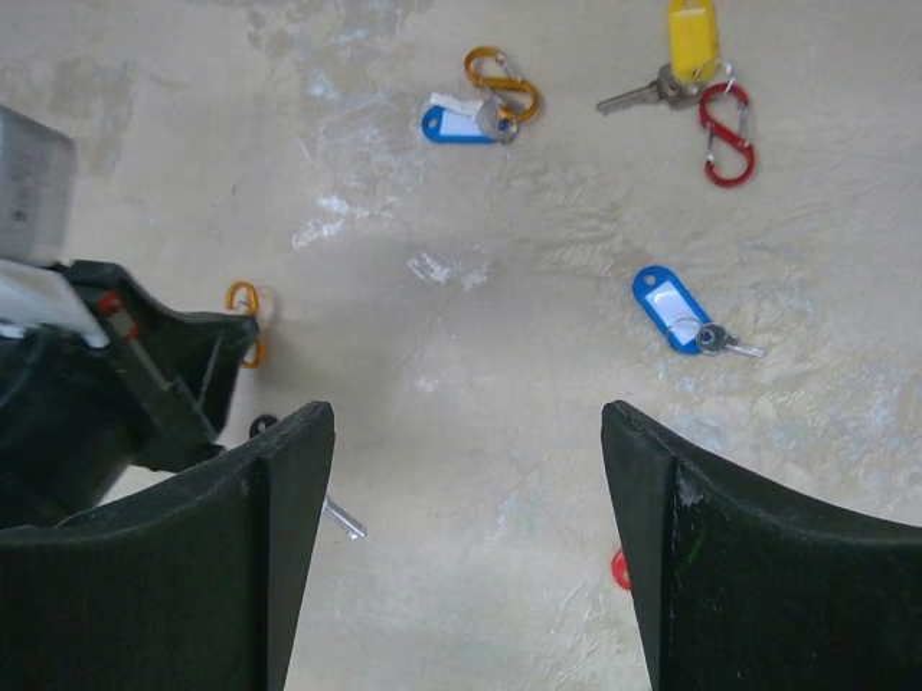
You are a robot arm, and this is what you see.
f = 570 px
If the yellow-tagged key @ x=689, y=42 and the orange clip @ x=513, y=82 were packed into a tray keeping their left-to-right order from the photo, which end would the yellow-tagged key @ x=689, y=42 go in, left or right?
right
If I drag the orange clip @ x=513, y=82 straight toward the red clip @ x=715, y=128, which way does it move in the image, right or left?
right
Which direction in the camera image, left or right, would you advise sending the gripper so it ends up farther from the yellow-tagged key @ x=689, y=42?
left
